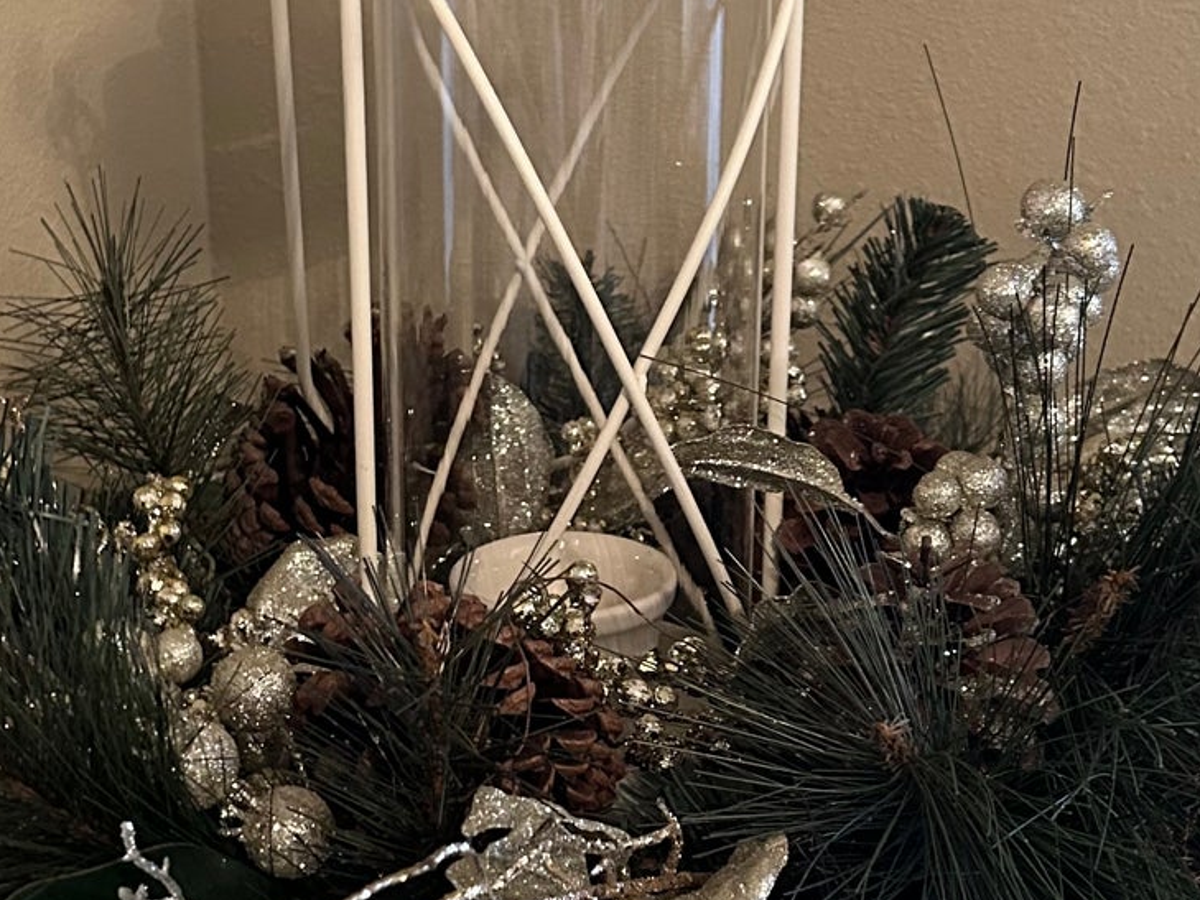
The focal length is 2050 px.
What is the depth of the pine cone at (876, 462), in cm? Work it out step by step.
Opposite edges: (816, 419), (911, 501)
True size ≈ 4.6 cm
Size in pixels = √((911 − 816)² + (501 − 419)²) = 125 px
Distance = focal length × true size / size in pixels = 2050 × 4.6 / 125 = 75.4 cm
